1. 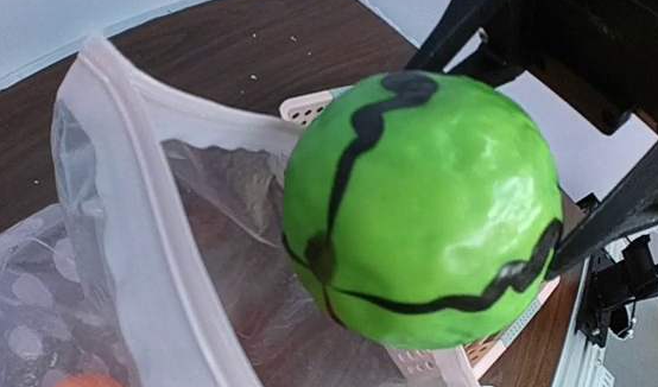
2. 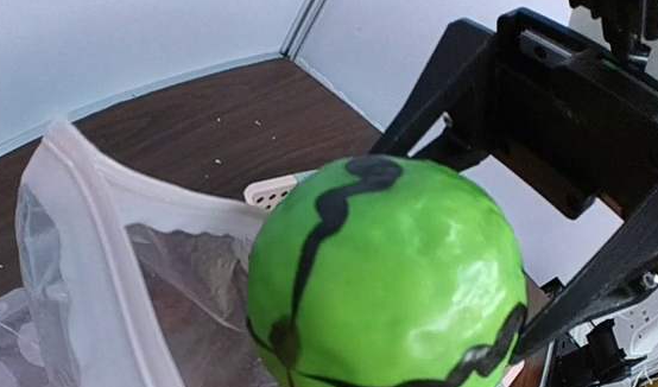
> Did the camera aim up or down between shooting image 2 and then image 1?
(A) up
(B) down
B
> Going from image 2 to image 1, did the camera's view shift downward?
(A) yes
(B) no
A
